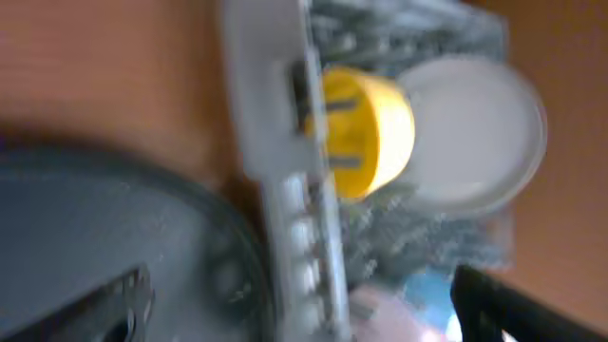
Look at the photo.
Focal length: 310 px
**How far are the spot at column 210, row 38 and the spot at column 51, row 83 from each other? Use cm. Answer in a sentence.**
Measured in 3D, the distance from the spot at column 210, row 38 to the spot at column 51, row 83 is 12.5 cm.

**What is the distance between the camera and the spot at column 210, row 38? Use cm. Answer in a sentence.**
Along the camera's viewing axis, the spot at column 210, row 38 is 27.2 cm out.

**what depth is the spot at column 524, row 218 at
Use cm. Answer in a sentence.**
The estimated depth of the spot at column 524, row 218 from the camera is 68.1 cm.

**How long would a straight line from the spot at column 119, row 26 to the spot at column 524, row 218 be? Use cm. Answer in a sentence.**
The straight-line distance between the spot at column 119, row 26 and the spot at column 524, row 218 is 80.4 cm.

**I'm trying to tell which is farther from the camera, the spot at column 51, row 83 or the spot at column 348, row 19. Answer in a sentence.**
Between the spot at column 51, row 83 and the spot at column 348, row 19, the greater distance from the camera belongs to the spot at column 348, row 19.

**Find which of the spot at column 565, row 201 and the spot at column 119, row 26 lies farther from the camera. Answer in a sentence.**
Comparing the spot at column 119, row 26 and the spot at column 565, row 201, the more distant object is the spot at column 565, row 201.

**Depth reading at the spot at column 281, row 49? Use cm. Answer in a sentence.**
The spot at column 281, row 49 sits 23.8 cm from the camera.

